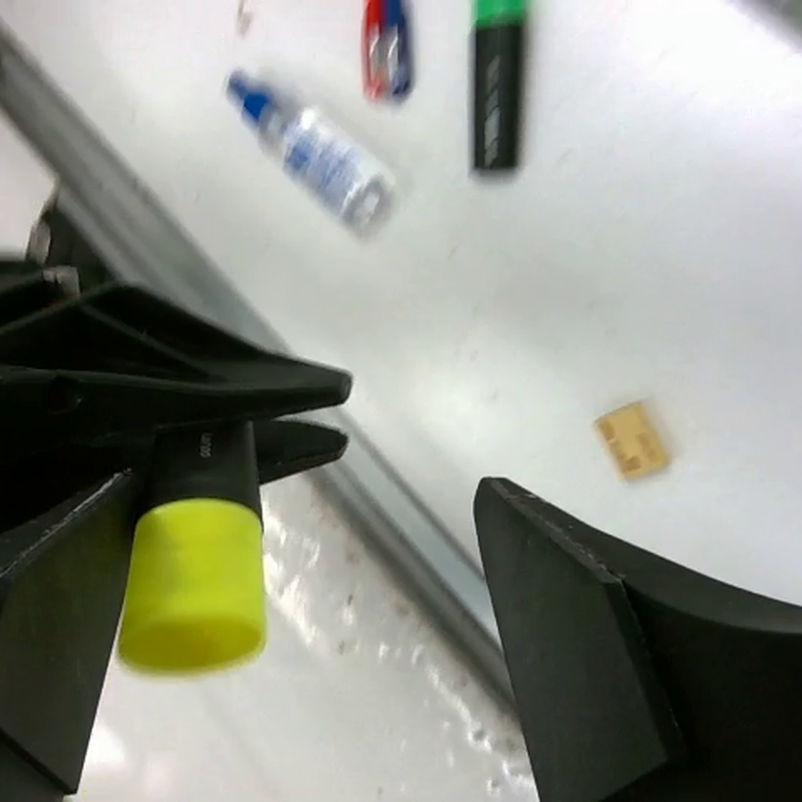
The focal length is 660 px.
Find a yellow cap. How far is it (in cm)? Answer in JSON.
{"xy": [194, 619], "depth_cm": 11.6}
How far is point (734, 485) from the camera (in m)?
0.30
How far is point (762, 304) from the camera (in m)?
0.29
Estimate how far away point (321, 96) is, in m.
0.41
